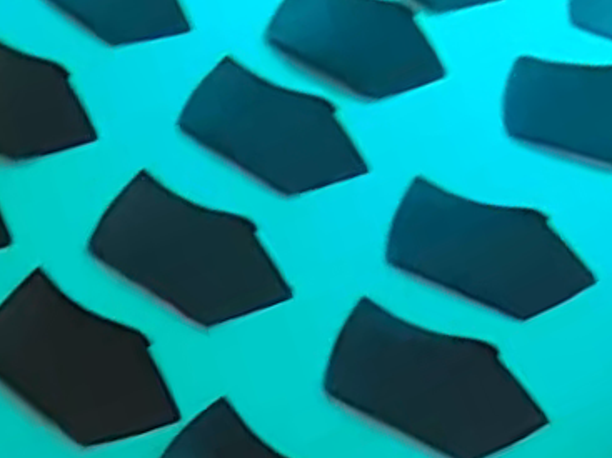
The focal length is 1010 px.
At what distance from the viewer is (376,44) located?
0.744 m

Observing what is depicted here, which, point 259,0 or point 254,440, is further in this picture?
point 259,0

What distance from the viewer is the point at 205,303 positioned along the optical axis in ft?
2.118

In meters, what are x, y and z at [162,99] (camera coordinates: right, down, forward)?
(-0.102, -0.092, 0.714)

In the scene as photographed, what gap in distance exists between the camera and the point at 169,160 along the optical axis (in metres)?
0.691

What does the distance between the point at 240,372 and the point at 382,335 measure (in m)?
0.092

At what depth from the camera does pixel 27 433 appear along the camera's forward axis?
594 mm

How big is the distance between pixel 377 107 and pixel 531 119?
0.365 ft

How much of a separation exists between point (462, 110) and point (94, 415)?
40.7 centimetres

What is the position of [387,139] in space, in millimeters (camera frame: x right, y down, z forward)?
(57, -63, 715)

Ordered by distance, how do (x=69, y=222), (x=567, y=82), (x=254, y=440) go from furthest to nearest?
(x=567, y=82), (x=69, y=222), (x=254, y=440)

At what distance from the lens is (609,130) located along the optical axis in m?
0.726

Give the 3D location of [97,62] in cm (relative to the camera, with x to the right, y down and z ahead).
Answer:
(-15.0, -12.0, 72.2)

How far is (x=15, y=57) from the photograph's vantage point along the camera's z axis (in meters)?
0.719

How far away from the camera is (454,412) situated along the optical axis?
0.627 m

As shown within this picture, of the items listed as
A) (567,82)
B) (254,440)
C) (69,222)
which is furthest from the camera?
(567,82)

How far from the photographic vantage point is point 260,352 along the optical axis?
0.630m

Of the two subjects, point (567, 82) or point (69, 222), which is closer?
point (69, 222)

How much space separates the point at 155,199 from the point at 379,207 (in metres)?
0.152

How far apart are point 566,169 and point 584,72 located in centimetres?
7.5

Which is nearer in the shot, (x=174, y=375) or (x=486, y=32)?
(x=174, y=375)

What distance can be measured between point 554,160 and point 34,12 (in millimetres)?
396

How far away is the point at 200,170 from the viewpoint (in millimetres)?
690
